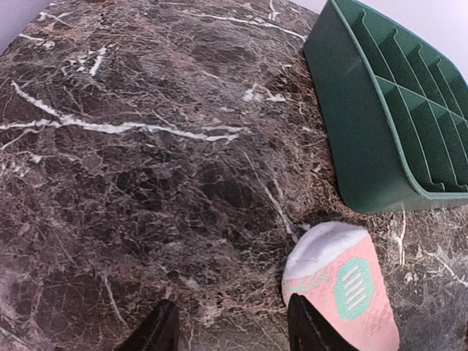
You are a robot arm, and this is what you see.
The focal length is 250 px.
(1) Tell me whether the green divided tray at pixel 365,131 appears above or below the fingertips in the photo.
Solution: above
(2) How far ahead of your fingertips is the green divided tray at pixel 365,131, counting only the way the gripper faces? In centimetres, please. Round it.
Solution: 11 cm
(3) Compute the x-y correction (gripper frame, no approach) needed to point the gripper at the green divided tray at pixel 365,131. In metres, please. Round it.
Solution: right by 0.10 m and up by 0.05 m
